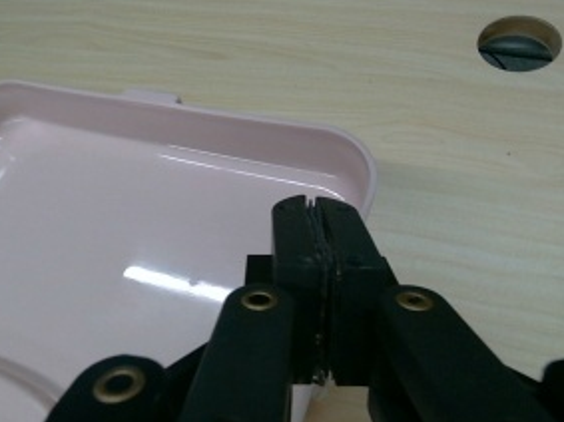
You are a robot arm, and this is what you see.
Input: closest to cam between pixel (220, 82) and pixel (547, 255)?
Output: pixel (547, 255)
Input: What's the range from the camera to pixel (349, 60)? Report lengths in inches.
Output: 12.2
Input: Do you think pixel (533, 124) or pixel (379, 6) is closer to the camera?
Output: pixel (533, 124)
Input: Work out how far pixel (523, 347) is from the camera's viewpoint. Report lengths in inches.
Output: 8.3
Input: Guess how far pixel (415, 271) is from the lens. Report lengths in inches.
Output: 9.4
Input: How distant is pixel (220, 82) from pixel (533, 124)? Report lengths in inches.
Output: 8.4
Input: how far is it pixel (547, 255) to pixel (379, 6)
Report lengths in inches.
Output: 8.4
